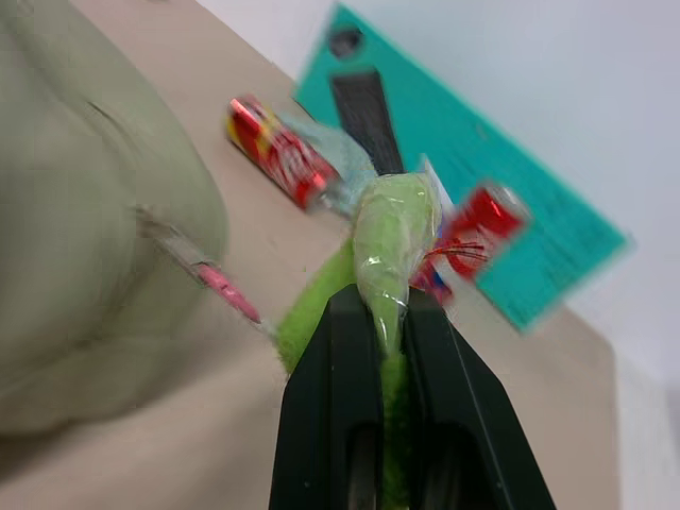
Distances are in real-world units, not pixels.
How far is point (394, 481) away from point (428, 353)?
0.021 metres

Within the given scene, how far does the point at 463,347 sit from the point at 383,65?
55.7 centimetres

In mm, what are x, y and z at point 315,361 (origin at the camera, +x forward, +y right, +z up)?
(69, -3, -17)

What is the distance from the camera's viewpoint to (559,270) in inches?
17.85

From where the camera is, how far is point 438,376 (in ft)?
0.211

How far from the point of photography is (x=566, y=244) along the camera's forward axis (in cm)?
44.9

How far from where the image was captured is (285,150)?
43.2 cm

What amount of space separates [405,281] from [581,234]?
0.437 m

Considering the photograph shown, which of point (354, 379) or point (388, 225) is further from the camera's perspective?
point (388, 225)

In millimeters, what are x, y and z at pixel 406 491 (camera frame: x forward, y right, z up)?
(67, 12, -38)

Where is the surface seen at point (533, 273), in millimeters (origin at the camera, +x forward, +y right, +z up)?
(467, 225, -20)

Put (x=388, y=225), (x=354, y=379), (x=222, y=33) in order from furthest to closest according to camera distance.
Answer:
(x=222, y=33)
(x=388, y=225)
(x=354, y=379)

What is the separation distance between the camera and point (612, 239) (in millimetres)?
426

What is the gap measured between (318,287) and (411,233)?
0.029 metres

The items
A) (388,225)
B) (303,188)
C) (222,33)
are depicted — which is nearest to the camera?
(388,225)

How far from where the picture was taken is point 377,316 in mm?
77

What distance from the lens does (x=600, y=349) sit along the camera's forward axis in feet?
1.843

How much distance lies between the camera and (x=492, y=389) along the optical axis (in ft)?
0.214

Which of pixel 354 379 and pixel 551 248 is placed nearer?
pixel 354 379

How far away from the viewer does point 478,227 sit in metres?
0.367

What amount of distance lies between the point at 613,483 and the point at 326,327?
443 mm

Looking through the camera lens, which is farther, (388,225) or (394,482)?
(388,225)
